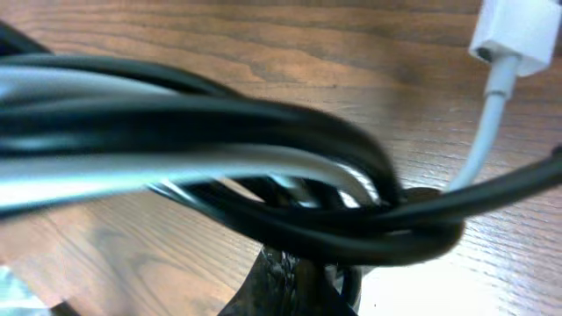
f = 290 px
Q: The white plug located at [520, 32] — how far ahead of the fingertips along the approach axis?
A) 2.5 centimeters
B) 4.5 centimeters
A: B
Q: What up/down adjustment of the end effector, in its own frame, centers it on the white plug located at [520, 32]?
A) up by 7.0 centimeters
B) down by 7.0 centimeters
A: A
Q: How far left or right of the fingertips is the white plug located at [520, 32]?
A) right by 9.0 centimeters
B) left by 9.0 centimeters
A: A
